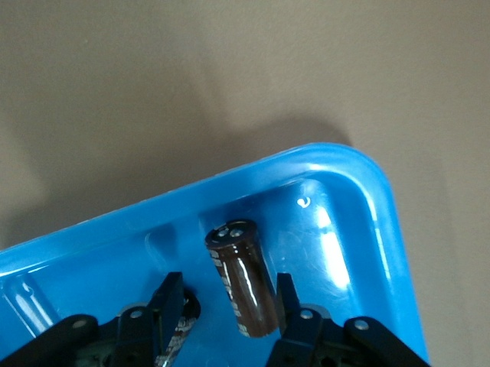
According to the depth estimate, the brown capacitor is 15 cm from the camera.
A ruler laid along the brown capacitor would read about 7 cm.
